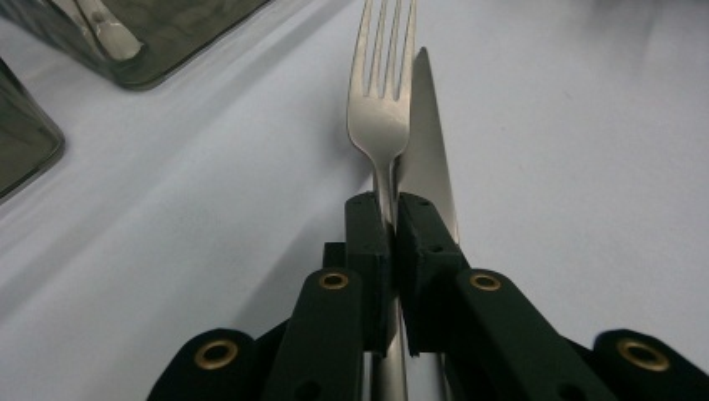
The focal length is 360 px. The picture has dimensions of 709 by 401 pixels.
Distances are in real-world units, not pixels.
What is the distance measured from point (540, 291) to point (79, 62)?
0.654ft

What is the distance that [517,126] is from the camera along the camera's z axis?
16.6 centimetres

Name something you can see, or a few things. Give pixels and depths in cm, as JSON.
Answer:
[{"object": "fork", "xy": [382, 101], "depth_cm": 13.7}, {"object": "knife", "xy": [427, 142], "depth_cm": 14.1}]

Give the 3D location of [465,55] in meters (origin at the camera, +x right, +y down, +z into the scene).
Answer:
(0.057, -0.074, 0.186)

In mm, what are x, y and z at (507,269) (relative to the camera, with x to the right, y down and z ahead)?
(55, 25, 129)

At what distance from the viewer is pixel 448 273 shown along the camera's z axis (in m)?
0.074

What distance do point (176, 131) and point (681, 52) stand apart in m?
0.284

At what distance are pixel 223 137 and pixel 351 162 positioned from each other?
0.051 metres

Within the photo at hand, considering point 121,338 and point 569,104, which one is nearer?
point 121,338

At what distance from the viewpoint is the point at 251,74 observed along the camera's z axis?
0.517 ft

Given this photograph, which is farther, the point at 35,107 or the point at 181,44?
the point at 181,44

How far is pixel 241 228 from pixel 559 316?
112 mm

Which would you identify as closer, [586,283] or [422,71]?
[586,283]

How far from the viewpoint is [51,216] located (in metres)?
0.115

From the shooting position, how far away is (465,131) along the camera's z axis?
16.0 cm

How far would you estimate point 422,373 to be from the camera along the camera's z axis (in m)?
0.091

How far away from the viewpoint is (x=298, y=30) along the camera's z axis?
176 millimetres

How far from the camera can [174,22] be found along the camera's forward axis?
5.41 inches
